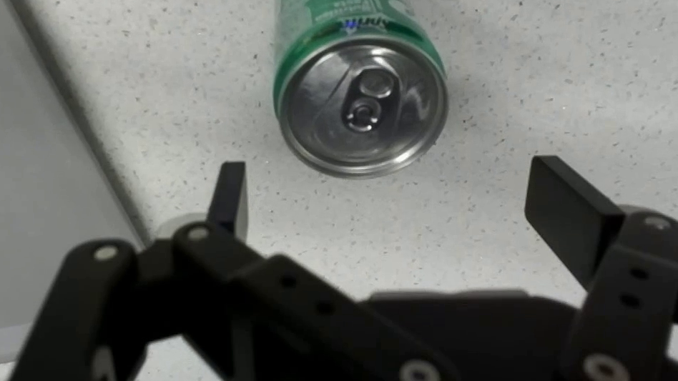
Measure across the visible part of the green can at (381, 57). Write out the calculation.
Real size ≈ 5.0 cm
Opposite edges: (276, 57), (440, 57)
Apparent size = 440 - 276 = 164 px
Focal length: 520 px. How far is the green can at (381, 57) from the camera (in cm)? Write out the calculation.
Distance = focal length · real size / apparent size = 520 · 5.0 / 164 = 15.9 cm
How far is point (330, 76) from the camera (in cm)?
15.8
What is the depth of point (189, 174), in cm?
30.8
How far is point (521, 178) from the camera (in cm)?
31.6
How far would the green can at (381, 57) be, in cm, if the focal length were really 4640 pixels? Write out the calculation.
Distance = focal length · real size / apparent size = 4640 · 5.0 / 164 = 141.5 cm
